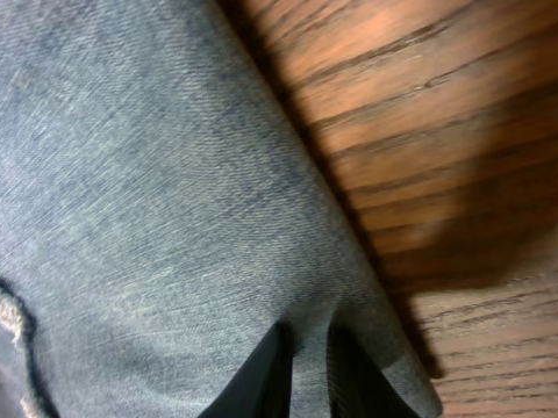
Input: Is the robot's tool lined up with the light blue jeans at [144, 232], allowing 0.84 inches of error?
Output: no
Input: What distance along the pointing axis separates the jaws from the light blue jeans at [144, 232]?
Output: Roughly 0.8 inches.
